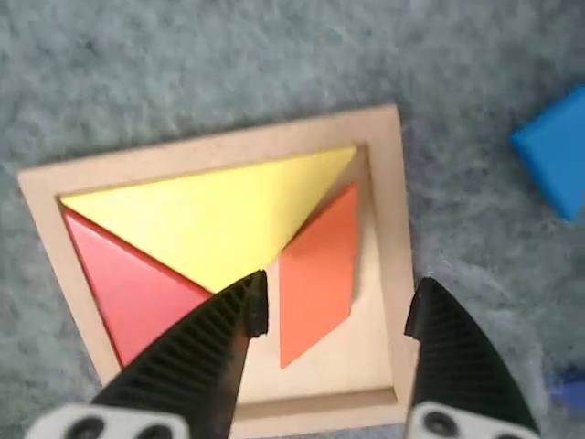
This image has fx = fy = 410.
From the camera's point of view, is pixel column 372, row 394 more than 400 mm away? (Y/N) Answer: N.
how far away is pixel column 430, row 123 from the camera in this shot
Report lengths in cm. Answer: 13.3 cm.
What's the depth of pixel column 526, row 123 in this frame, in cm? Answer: 13.3 cm.
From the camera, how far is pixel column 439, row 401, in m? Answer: 0.079 m.
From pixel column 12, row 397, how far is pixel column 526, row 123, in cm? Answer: 23.1 cm.
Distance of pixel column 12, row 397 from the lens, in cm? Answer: 17.9 cm.
